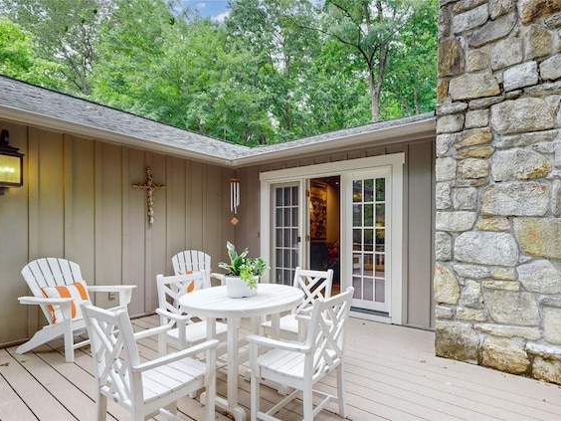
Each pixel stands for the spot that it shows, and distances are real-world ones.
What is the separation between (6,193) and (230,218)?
10.2ft

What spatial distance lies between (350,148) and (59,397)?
3.92m

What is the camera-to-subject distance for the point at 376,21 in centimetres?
1099

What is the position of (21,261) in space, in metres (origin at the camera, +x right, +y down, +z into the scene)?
(-2.68, 0.52, 3.38)

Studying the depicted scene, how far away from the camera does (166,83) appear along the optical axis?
32.8 feet

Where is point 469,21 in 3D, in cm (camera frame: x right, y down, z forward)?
(171, -171, 306)

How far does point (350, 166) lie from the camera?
14.7 feet

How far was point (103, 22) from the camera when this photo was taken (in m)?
11.7

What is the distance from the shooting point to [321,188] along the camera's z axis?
24.3 feet

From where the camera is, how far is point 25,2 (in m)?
11.1

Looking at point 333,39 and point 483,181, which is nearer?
point 483,181

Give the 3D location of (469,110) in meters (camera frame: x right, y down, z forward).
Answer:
(1.72, -0.90, 3.07)

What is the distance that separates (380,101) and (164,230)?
9427 millimetres

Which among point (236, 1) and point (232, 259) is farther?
point (236, 1)

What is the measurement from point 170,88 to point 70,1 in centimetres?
593

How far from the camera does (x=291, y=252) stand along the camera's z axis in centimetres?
528

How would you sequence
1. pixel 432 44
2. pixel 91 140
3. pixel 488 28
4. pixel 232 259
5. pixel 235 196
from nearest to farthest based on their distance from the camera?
pixel 232 259 < pixel 488 28 < pixel 91 140 < pixel 235 196 < pixel 432 44

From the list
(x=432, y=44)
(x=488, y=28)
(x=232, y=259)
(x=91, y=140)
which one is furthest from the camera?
(x=432, y=44)

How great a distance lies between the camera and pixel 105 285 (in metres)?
4.10

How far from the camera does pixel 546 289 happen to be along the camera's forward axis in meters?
2.70

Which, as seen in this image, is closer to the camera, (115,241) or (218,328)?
(218,328)

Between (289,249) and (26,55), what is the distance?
10500 mm

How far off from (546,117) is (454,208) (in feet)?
3.23
